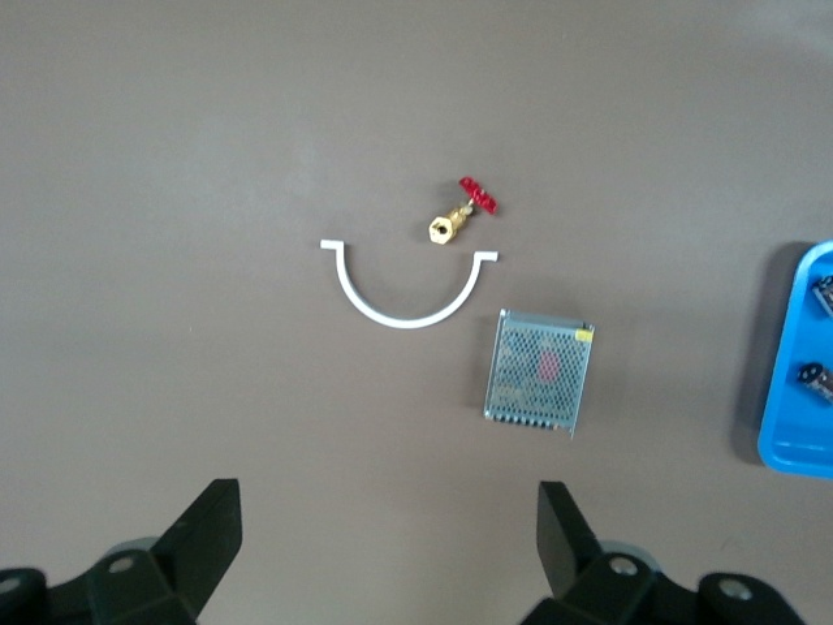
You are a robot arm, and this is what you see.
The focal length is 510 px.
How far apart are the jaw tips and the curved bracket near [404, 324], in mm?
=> 411 millimetres
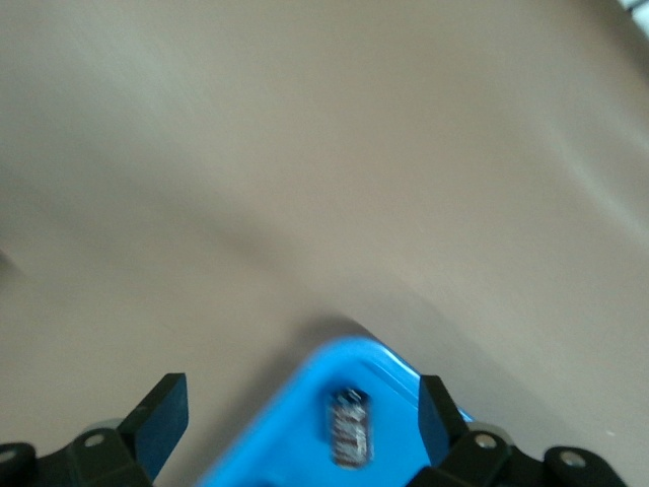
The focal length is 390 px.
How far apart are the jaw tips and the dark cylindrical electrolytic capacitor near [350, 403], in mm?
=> 126 millimetres
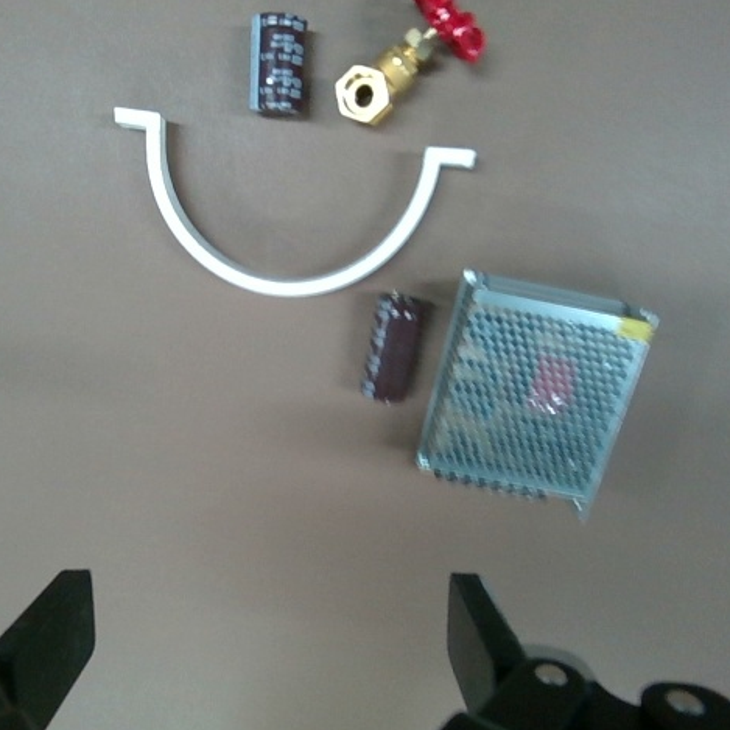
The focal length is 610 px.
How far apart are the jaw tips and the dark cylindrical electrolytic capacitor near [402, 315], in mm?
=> 222 millimetres
